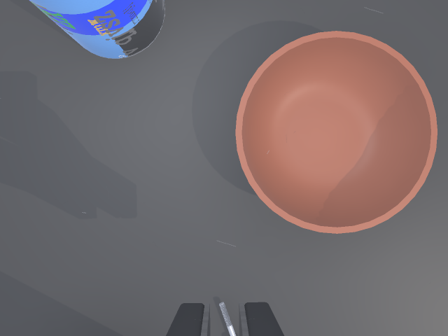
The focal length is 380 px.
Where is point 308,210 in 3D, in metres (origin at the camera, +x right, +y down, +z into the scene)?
(0.042, 0.021, 0.189)

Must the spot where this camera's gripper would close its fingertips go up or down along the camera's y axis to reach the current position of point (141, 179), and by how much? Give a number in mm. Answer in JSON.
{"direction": "up", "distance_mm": 49}

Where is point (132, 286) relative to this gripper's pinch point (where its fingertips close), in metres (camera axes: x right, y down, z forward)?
(-0.050, 0.009, 0.075)

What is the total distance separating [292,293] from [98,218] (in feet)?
0.370

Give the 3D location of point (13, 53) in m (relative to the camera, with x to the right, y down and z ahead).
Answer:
(-0.114, -0.062, 0.205)

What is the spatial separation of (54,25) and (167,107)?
75 mm

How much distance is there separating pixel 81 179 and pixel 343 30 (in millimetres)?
164

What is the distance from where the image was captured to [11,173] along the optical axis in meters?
0.205

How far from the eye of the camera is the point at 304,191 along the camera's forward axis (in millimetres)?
199

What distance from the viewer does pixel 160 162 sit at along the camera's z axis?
206 mm

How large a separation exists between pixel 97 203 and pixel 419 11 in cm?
20.4

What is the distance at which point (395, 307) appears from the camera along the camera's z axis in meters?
0.207

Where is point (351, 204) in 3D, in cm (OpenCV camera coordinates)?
(6.5, 1.9, 19.2)

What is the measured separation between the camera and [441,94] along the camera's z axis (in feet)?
0.680

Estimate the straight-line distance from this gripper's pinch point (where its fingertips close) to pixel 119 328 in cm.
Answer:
10.0

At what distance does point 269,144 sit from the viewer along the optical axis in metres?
0.200

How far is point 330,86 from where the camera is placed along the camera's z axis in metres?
0.201

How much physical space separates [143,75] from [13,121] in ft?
0.246

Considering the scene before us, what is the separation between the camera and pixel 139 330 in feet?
0.676

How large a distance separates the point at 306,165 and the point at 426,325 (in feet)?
0.362

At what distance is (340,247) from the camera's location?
0.679 feet
